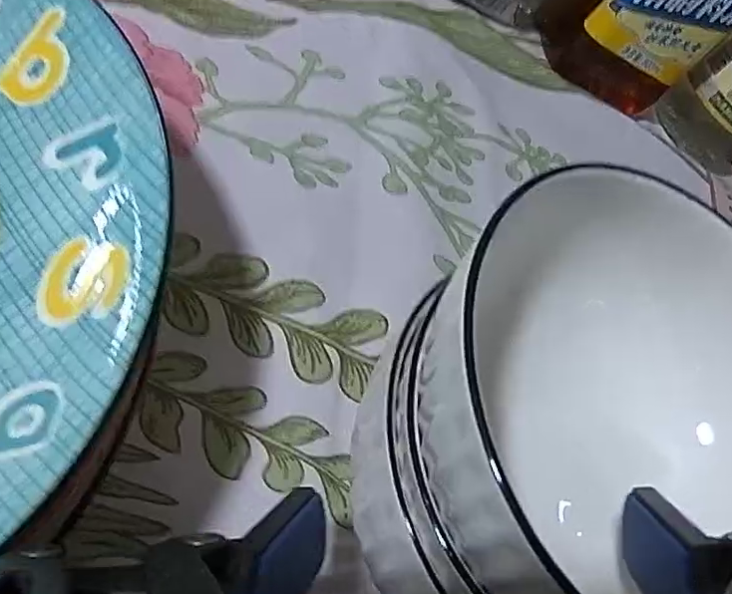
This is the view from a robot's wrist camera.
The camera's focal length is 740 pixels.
For the log: distance between point (414, 280) and point (103, 194)? Give it in inches. Just the number.
4.8
So how far away from us is point (185, 525) in this picture? Give it in inches. Just the number.
6.9
Find the depth of point (414, 280). Give it in inches. Just the number.
10.1
Give the 3D distance separating point (538, 387) and point (658, 439). Give it in inches. Just the number.
1.4
how far away is point (384, 263) from point (185, 525)
Give it in inches. Just the number.
4.6
Tell me if point (384, 263) is nearer to the camera than 5 inches. Yes or no?
No.
between point (678, 99) and point (658, 439) which is further from camera
point (678, 99)
